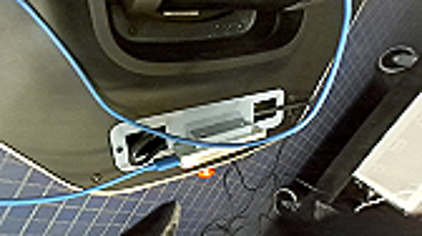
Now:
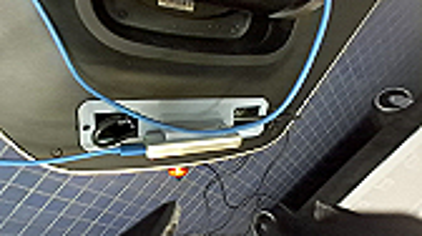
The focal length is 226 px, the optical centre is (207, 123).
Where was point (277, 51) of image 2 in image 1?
[289, 43]
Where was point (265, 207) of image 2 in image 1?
[282, 184]
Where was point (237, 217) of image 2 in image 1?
[257, 198]
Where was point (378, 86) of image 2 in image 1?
[379, 48]
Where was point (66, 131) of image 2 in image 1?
[101, 157]
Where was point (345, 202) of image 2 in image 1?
[360, 169]
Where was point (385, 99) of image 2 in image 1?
[388, 59]
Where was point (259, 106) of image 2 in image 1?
[276, 98]
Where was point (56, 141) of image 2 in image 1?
[94, 167]
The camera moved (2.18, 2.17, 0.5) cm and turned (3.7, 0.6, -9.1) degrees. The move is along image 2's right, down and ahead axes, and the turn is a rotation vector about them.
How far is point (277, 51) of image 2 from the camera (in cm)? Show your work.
Match in image 1: (289, 43)
Lens distortion: small
Corrected for the turn = (289, 43) rotated by (-3.7, -0.6, 9.1) degrees = (295, 73)
Disparity in y = 73 - 51 = 22 px
Pixels from centre = 73 - 123 = -50 px
Depth = (focal length · move down - pixels from centre · move ahead) / disparity = (226 · 2.17 - (-50) · 0.5) / 22 = (490.42 - (-25)) / 22 = 515.42 / 22 = 23.4 cm
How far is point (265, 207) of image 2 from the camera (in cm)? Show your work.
Match in image 1: (282, 184)
Lens distortion: small
Corrected for the turn = (282, 184) rotated by (-3.7, -0.6, 9.1) degrees = (269, 211)
Disparity in x = 269 - 265 = 4 px, too small to triangulate
Estimated depth ≈ 103.4 cm
